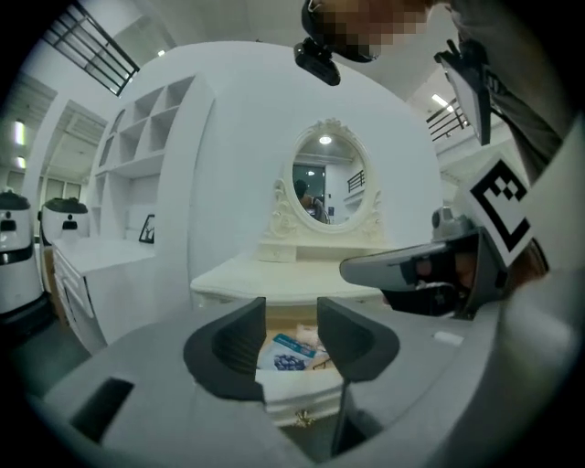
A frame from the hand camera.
Ranking the point at column 305, row 263 and the point at column 316, row 113 by distance from the camera, which comes out farther? the point at column 316, row 113
Ranking the point at column 421, row 253 and the point at column 278, row 227 by distance from the camera, which comes out farther? the point at column 278, row 227
Ranking the point at column 351, row 210 and the point at column 170, row 218 by distance from the camera, which comes out farther? the point at column 351, row 210
how far between the point at column 297, row 183 and the point at column 170, row 218
Give it in centimetres. 70.2 cm
